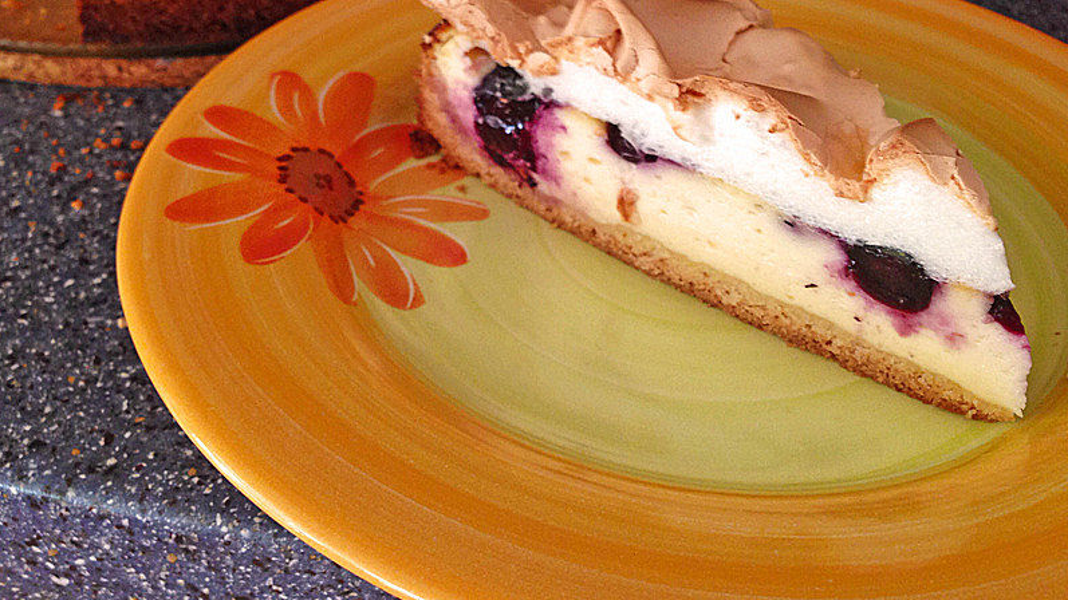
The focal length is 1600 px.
Prompt: distance camera the creamy cheesecake filling at (736,235)
Reply in plain English.
Response: It's about 277 mm away.

Prompt: Can you tell how far the pastry crust at (693,271) is from the camera? Reply in plain English.
Response: Looks like 284 mm.

Prompt: Estimate how far the pastry crust at (693,271) lies from the slice of cheesecake at (720,153) in the physical scene. Reply in plain English.
Response: About 26 mm.

Prompt: Estimate, in the real 3D scene, the distance from the surface at (425,244) to the browned meringue peak at (678,38). Reply in plain English.
Response: It comes to 58 mm.

Prompt: Between the surface at (677,390) and the creamy cheesecake filling at (736,235), what's the distance? Reply in plain English.
Response: It's about 33 mm.

Prompt: How far would I have to move to get from the surface at (77,192) to the surface at (314,224) in a straight line? Reply in plain English.
Response: Roughly 55 mm in a straight line.

